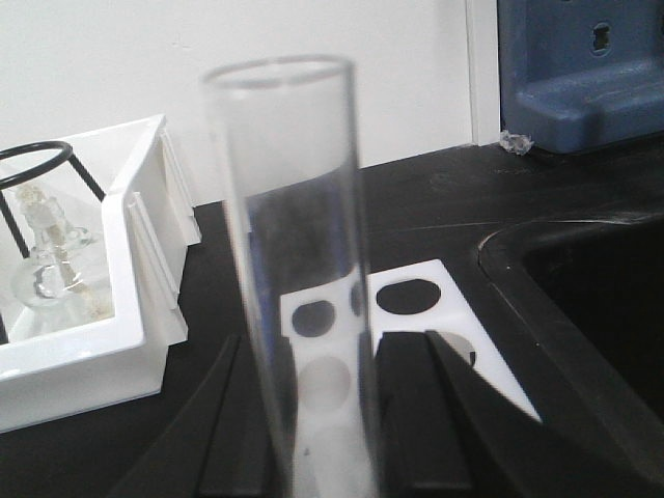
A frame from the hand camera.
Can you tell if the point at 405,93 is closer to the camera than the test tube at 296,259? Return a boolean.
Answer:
False
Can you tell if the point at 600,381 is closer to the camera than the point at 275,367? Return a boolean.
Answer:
False
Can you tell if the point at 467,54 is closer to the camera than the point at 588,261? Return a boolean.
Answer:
False
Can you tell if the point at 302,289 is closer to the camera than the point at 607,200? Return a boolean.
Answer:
True
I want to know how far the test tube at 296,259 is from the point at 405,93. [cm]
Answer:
The distance is about 46.4 cm.
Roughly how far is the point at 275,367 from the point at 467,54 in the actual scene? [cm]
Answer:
About 48.6 cm apart.
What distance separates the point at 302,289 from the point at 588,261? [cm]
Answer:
Roughly 33.4 cm.
